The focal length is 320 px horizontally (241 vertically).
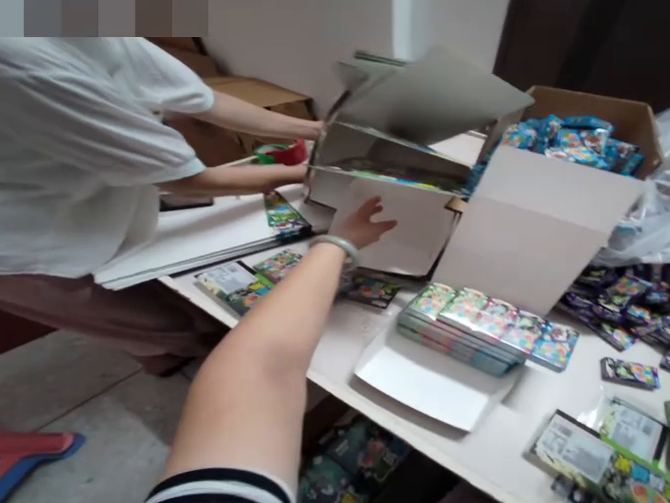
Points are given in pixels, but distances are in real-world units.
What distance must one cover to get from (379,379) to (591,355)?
353 mm

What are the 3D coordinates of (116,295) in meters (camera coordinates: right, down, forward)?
(-0.393, 0.120, 0.757)

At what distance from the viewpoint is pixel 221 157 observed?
1607mm

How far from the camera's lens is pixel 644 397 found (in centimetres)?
34.5

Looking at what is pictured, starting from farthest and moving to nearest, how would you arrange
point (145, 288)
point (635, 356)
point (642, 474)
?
point (145, 288) > point (635, 356) > point (642, 474)

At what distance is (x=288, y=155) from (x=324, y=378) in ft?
2.702

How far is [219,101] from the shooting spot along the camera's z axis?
89.6 cm

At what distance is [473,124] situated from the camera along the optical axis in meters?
0.555

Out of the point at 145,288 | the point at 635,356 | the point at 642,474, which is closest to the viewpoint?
the point at 642,474

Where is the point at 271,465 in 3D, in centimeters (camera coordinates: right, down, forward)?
(-3.8, 17.4, 20.0)

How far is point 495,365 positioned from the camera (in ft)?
1.306

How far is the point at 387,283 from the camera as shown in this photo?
59.8cm

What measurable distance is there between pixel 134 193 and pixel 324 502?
0.886 metres

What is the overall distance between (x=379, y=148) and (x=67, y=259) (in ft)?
1.895

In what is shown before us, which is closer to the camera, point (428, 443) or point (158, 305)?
point (428, 443)

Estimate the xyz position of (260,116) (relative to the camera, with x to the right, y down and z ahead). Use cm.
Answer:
(-14.6, -39.5, 85.7)

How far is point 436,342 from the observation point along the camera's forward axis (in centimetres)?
45.6

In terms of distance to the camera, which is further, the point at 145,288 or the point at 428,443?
the point at 145,288

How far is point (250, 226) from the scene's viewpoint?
29.81 inches

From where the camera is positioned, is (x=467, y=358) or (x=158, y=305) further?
(x=158, y=305)

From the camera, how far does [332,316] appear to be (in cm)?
57.5

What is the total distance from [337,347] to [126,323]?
0.562 metres

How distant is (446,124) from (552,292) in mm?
430
